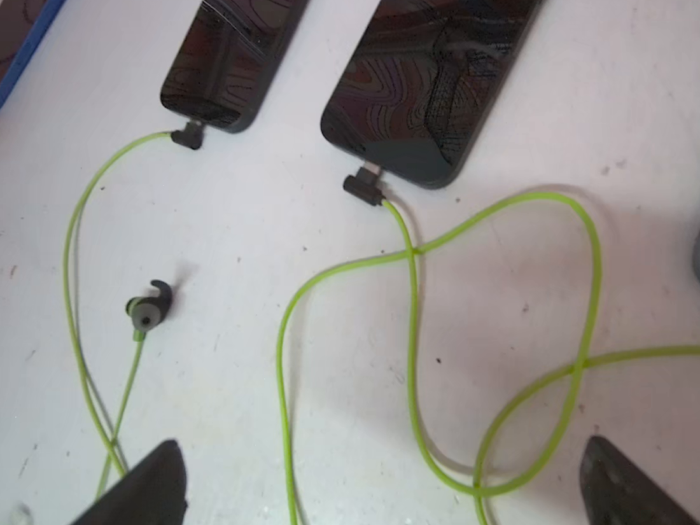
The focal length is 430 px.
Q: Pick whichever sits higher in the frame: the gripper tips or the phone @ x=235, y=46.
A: the phone @ x=235, y=46
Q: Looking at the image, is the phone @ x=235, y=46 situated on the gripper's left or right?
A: left
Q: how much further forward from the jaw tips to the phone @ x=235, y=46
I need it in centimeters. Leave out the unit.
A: 19
